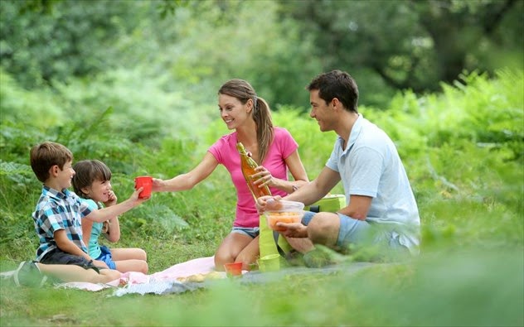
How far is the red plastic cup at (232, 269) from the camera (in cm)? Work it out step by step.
Endpoints: (224, 268), (242, 268)
True size ≈ 11.3 cm
Apparent size = 242 - 224 = 18 px
Focal length ≈ 1660 px
Depth = focal length × true size / apparent size = 1660 × 11.3 / 18 = 1042.1 cm
